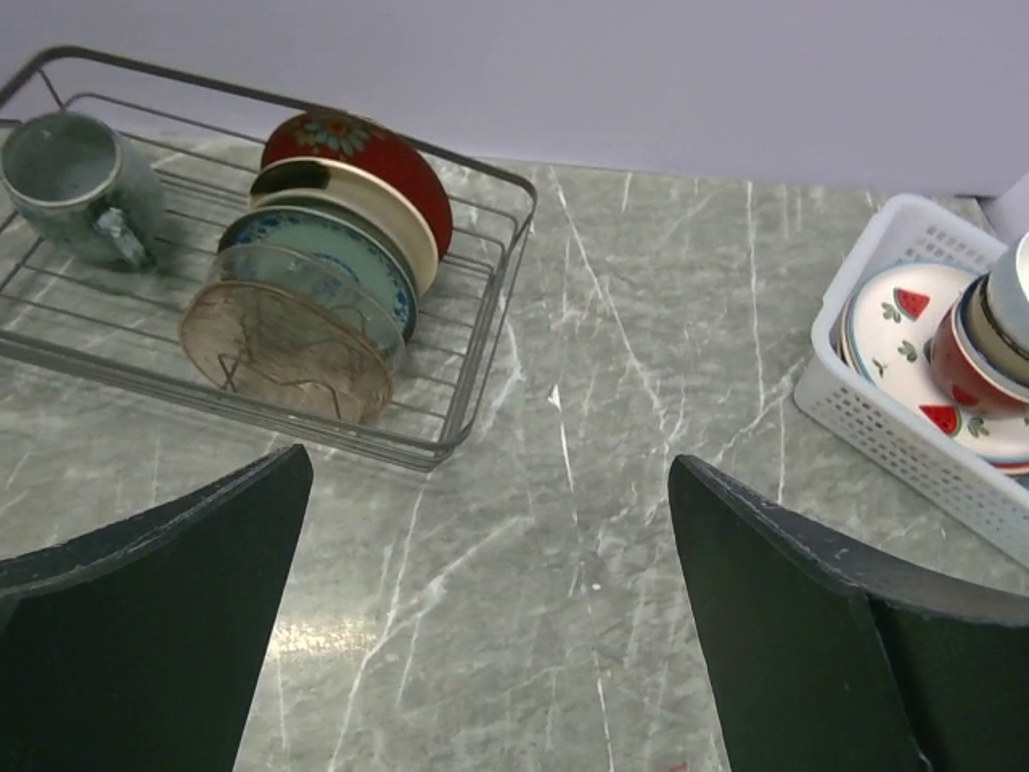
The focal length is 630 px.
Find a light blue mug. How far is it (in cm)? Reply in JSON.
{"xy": [81, 184], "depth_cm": 47.1}
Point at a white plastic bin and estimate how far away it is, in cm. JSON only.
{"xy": [912, 229], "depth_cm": 61.6}
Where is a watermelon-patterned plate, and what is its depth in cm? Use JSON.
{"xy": [897, 306], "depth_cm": 58.3}
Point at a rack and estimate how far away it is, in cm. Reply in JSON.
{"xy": [81, 320], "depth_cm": 50.1}
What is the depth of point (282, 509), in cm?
13.2
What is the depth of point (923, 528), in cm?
55.3
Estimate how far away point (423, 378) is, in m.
0.536
